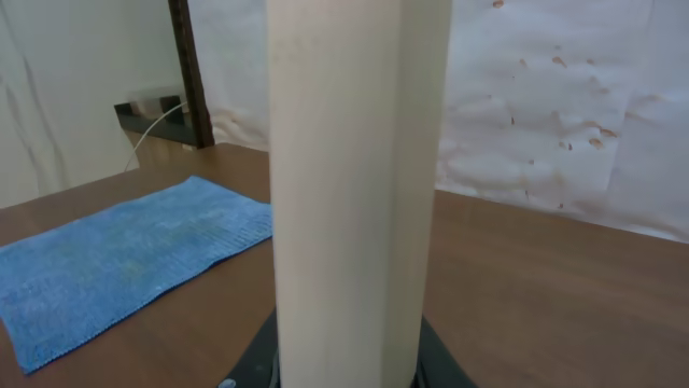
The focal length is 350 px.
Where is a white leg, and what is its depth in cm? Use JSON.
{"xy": [360, 49], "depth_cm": 4.7}
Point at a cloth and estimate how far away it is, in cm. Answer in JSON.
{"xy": [84, 273], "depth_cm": 40.9}
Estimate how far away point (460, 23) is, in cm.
44.6
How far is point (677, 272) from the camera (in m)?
0.328
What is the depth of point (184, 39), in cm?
86.2
